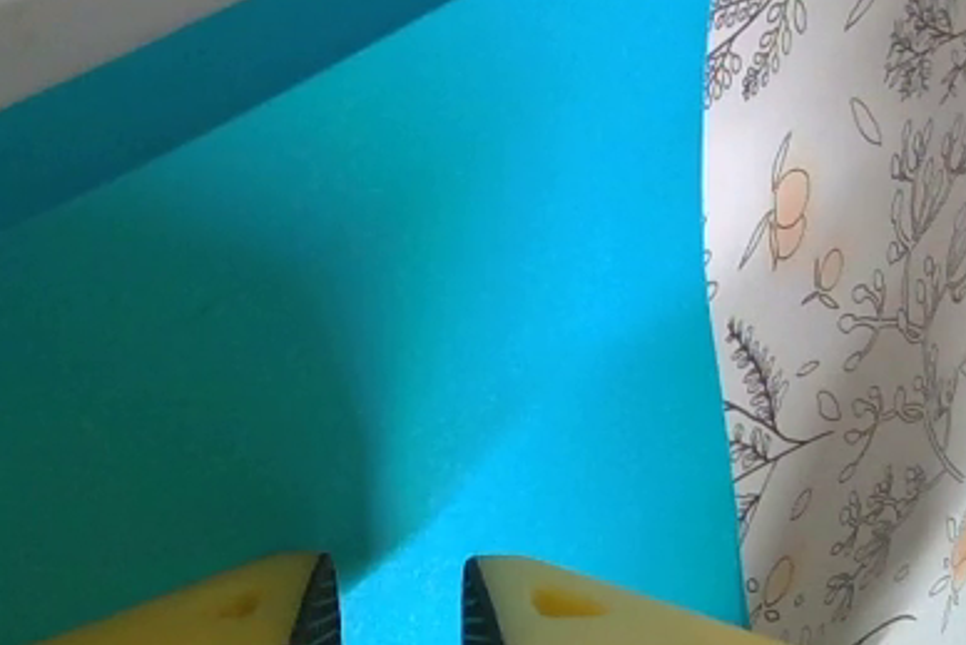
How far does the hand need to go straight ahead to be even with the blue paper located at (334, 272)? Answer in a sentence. That'd be 0.5 centimetres.
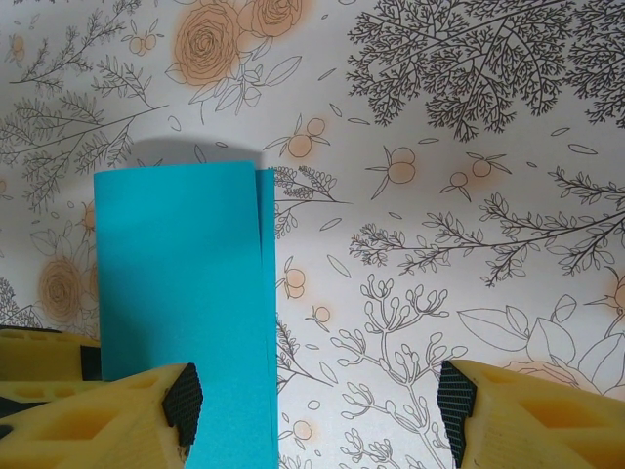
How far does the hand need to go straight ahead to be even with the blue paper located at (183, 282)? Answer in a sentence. That'd be 8.4 centimetres.
